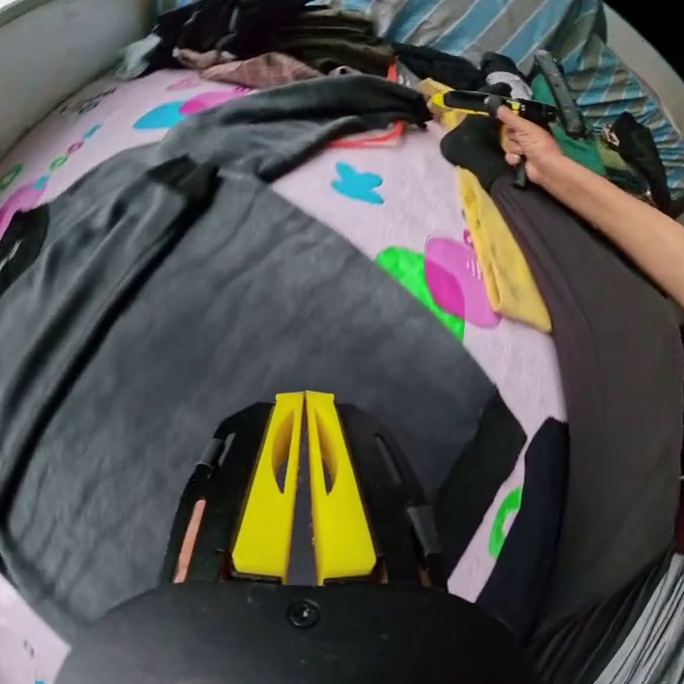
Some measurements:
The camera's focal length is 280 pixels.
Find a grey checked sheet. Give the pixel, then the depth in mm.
No grey checked sheet in view, so I can't say.
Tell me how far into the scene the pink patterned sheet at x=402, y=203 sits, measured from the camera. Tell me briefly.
Around 373 mm.
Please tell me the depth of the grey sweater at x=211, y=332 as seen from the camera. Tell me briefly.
235 mm, roughly.
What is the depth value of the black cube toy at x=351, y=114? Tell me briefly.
I'd need a view that shows the black cube toy, and this one doesn't.
